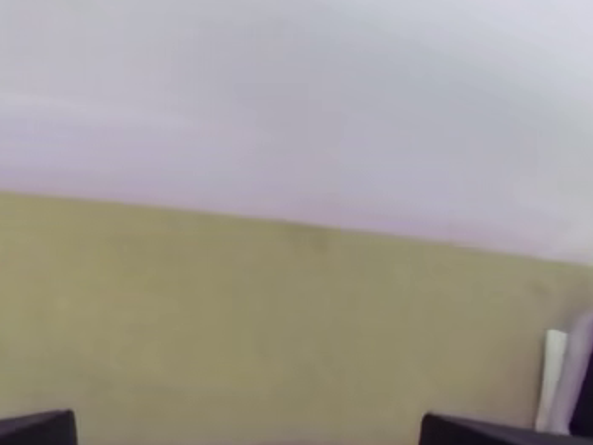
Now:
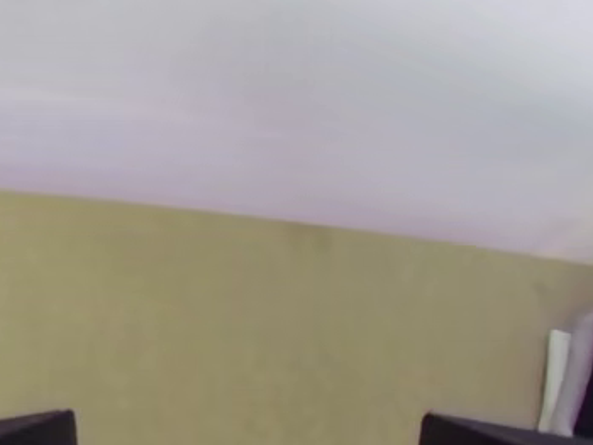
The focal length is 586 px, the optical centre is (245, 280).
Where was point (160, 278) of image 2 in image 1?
[162, 278]
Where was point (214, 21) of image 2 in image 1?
[215, 27]
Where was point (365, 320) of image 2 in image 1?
[363, 320]
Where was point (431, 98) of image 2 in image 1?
[428, 103]
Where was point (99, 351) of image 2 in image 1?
[103, 349]
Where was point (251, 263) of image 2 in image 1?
[251, 264]
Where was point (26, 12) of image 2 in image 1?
[31, 19]
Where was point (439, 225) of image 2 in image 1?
[437, 228]
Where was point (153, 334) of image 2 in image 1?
[156, 333]
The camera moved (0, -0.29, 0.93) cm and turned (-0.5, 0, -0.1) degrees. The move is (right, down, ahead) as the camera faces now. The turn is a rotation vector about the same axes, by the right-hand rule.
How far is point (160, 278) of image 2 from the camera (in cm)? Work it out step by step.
In image 1: (162, 278)
Lens distortion: small
Corrected for the turn = (162, 278) rotated by (0.5, 0, 0.1) degrees = (162, 273)
Shift in y = 273 - 278 = -5 px, too small to triangulate
Estimated depth ≈ 37.7 cm
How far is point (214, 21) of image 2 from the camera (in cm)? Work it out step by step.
In image 1: (215, 27)
Lens distortion: too large to triangulate
Estimated depth ≈ 40.0 cm
